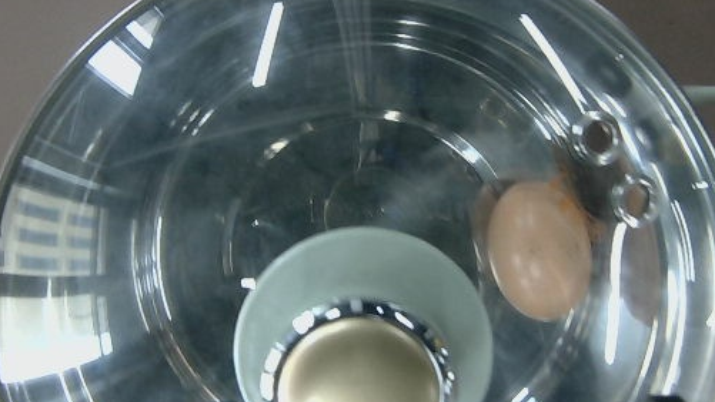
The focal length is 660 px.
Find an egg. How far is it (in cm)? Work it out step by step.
Position in the image: (537, 234)
Endpoints: (539, 181), (539, 318)
Span in the image = 318 - 181 = 137 px
Actual span: about 5.6 cm
Depth = focal length * actual span / span in the image = 660 * 5.6 / 137 = 27.0 cm
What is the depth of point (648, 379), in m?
0.23
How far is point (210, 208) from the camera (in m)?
0.28
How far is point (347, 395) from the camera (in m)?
0.15
